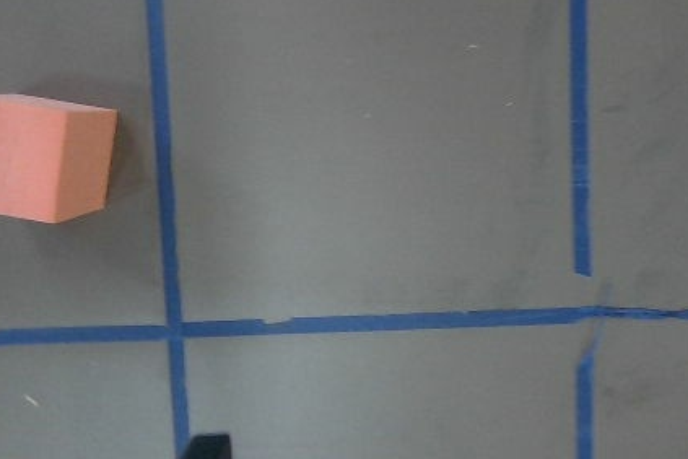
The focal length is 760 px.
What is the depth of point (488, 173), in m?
0.436
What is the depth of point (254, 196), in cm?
44.4
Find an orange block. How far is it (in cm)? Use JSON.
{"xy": [28, 157], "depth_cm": 38.6}
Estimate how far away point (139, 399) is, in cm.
46.1
